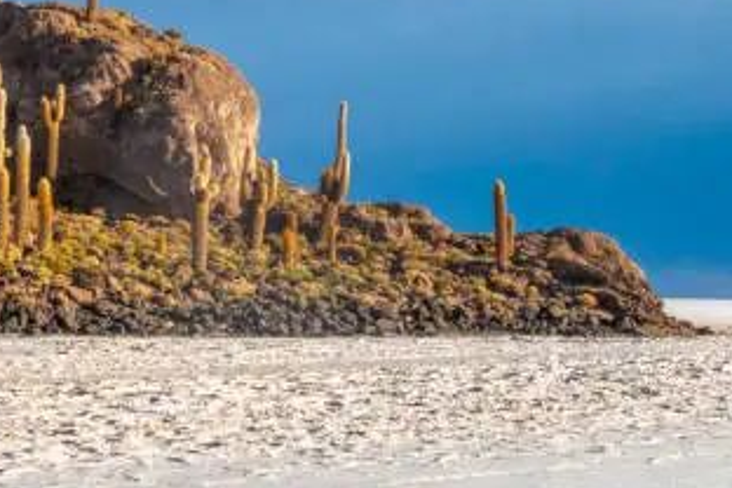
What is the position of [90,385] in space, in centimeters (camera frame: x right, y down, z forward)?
(-281, 145, 1420)

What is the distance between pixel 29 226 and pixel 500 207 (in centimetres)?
1023

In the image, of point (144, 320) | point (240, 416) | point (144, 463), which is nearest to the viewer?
point (144, 463)

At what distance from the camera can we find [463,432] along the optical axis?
35.3ft

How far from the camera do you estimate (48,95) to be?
33226mm

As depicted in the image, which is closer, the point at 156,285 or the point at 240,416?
the point at 240,416

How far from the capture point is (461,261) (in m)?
32.8

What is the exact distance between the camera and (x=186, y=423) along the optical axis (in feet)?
35.8

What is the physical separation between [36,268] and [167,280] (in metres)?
2.67

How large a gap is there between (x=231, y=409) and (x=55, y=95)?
22494 millimetres

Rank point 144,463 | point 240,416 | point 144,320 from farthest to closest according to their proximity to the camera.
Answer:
point 144,320 → point 240,416 → point 144,463

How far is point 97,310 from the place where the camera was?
85.5 feet

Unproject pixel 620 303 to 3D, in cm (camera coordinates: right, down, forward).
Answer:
(560, 132, 3151)

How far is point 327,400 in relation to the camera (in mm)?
13170

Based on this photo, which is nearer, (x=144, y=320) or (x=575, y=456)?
(x=575, y=456)

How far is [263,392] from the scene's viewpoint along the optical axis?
1372cm

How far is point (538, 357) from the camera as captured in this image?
67.2 feet

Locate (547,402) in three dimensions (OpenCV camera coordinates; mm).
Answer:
(1701, 1486, 13375)

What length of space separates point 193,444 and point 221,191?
80.3 feet

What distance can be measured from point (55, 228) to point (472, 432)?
2052 cm

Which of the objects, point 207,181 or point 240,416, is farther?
point 207,181

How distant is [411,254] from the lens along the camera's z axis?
32.8 m

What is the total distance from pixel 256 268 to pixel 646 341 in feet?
27.0
